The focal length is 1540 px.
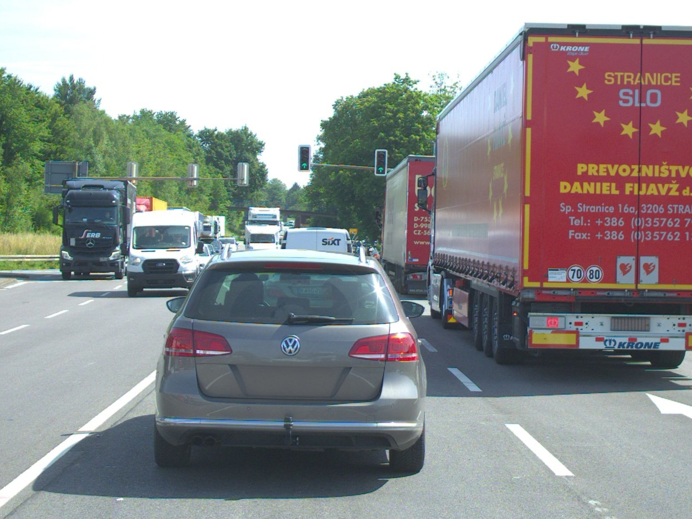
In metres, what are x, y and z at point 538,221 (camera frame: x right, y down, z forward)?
(2.06, -0.40, 16.51)

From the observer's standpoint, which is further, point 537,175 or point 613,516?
point 537,175

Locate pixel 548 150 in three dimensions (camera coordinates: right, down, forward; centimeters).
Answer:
(222, -118, 1685)

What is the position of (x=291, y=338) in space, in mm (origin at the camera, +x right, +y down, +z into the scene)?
(-322, 465, 9103)

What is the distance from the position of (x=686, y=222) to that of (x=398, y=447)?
8.48 metres

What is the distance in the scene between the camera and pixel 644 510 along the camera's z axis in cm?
896

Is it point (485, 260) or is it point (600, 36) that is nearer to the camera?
point (600, 36)

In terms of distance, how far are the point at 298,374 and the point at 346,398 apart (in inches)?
12.7

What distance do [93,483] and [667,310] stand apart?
1111cm

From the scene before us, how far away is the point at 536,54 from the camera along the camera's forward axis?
17.0m

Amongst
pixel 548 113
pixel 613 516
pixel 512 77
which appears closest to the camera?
pixel 613 516

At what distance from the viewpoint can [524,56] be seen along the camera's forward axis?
18.4m

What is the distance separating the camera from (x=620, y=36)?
55.1ft

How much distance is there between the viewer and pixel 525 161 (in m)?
17.8

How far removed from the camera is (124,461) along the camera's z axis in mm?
10444

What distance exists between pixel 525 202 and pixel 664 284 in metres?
1.98

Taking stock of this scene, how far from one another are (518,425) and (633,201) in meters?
4.39

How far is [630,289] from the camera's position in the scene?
16772 millimetres

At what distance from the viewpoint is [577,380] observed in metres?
17.5

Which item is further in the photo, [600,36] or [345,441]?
[600,36]

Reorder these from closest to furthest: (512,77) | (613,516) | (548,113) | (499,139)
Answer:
1. (613,516)
2. (548,113)
3. (512,77)
4. (499,139)

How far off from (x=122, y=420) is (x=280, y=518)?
15.5ft

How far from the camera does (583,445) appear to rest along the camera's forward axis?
11.9 metres
